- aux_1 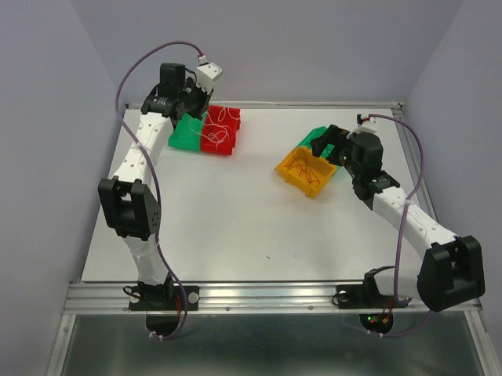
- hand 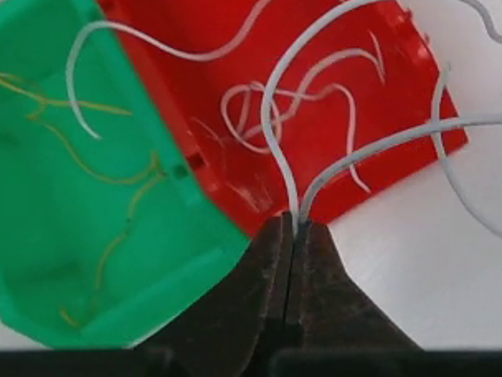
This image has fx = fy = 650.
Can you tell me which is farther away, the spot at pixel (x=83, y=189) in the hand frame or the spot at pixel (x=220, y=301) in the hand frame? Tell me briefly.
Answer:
The farther one is the spot at pixel (x=83, y=189) in the hand frame.
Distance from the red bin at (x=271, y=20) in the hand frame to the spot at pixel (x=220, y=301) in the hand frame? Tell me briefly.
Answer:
29.8 cm
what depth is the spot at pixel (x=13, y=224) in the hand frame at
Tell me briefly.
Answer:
36.6 cm from the camera.
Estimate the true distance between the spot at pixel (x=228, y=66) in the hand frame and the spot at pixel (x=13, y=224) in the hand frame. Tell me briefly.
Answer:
14.6 cm or so.
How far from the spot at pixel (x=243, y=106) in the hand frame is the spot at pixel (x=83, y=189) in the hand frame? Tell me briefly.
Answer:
roughly 11.3 cm
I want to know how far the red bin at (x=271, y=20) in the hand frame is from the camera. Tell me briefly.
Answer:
Depth: 37.2 cm.
